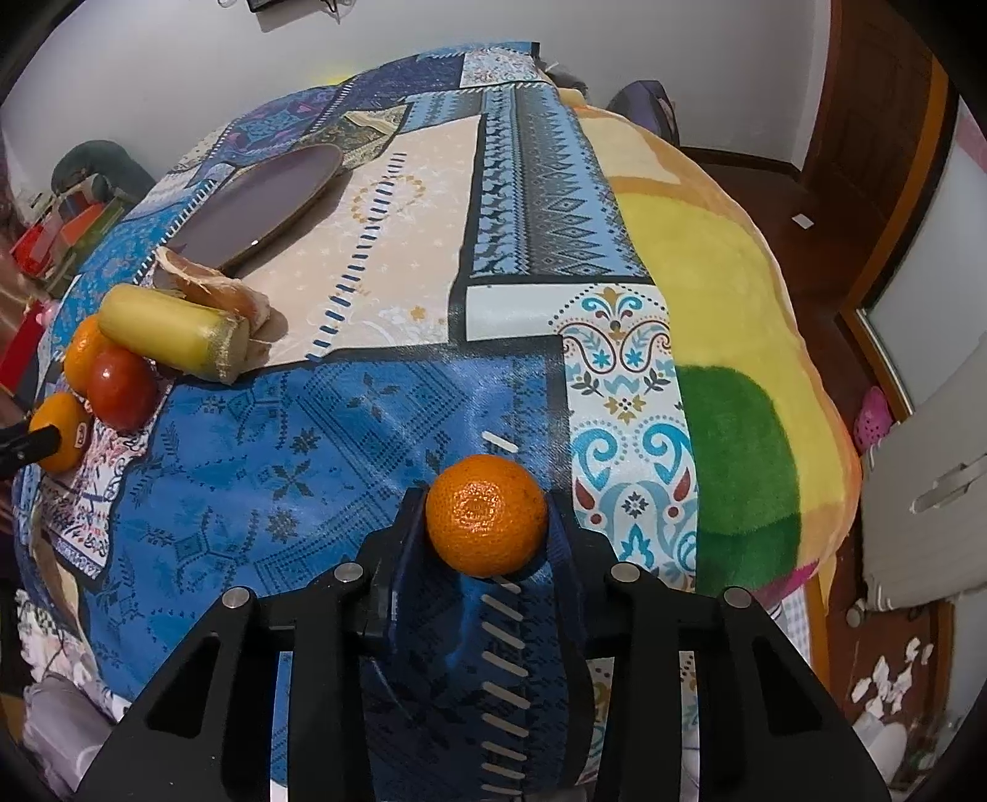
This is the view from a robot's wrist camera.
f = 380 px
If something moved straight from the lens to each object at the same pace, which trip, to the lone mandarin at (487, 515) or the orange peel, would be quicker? the lone mandarin
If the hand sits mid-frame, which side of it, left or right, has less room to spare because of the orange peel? left
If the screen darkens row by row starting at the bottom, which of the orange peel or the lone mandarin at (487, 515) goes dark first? the lone mandarin
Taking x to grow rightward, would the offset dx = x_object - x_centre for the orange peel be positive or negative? negative
